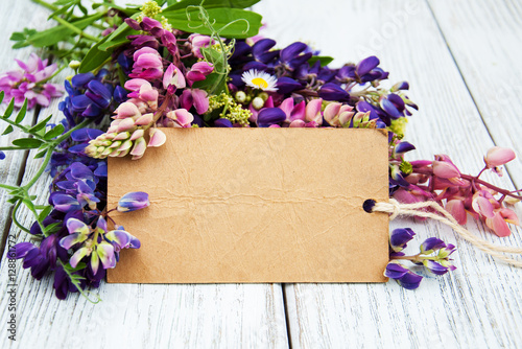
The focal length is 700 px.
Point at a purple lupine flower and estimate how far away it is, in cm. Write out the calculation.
Position in the image: (402, 275)
Edge pixels: (386, 265), (419, 284)
Size in the image = √((419 − 386)² + (284 − 265)²) = 38 px
Physical size ≈ 1.7 cm
Distance = focal length × physical size ÷ size in the image = 700 × 1.7 ÷ 38 = 31.3 cm
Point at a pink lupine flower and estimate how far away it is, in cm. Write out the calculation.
Position in the image: (498, 157)
Edge pixels: (484, 161), (514, 152)
Size in the image = √((514 − 484)² + (161 − 152)²) = 31 px
Physical size ≈ 1.6 cm
Distance = focal length × physical size ÷ size in the image = 700 × 1.6 ÷ 31 = 36.1 cm
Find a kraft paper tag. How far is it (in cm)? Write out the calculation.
Position in the image: (256, 206)
Edge pixels: (112, 214), (387, 198)
Size in the image = √((387 − 112)² + (214 − 198)²) = 275 px
Physical size ≈ 13.0 cm
Distance = focal length × physical size ÷ size in the image = 700 × 13.0 ÷ 275 = 33.1 cm
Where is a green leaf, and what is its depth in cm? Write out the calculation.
Position in the image: (217, 21)
Edge pixels: (157, 18), (260, 24)
Size in the image = √((260 − 157)² + (24 − 18)²) = 103 px
Physical size ≈ 5.4 cm
Distance = focal length × physical size ÷ size in the image = 700 × 5.4 ÷ 103 = 36.7 cm
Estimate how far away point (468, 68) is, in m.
0.489
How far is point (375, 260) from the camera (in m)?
0.330
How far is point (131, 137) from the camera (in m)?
0.316
